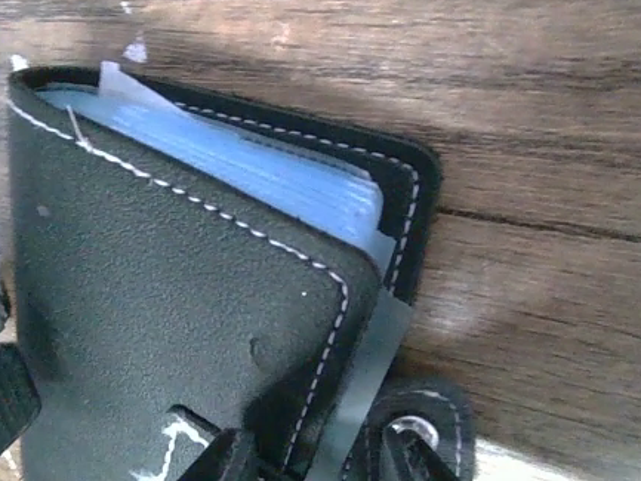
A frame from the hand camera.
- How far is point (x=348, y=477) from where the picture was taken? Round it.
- 10 centimetres.
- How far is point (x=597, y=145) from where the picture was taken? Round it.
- 8 centimetres.
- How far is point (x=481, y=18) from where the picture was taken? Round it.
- 8 centimetres.
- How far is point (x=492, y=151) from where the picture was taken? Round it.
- 9 centimetres.
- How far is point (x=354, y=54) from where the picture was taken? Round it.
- 9 centimetres.
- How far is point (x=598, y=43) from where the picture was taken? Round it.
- 8 centimetres.
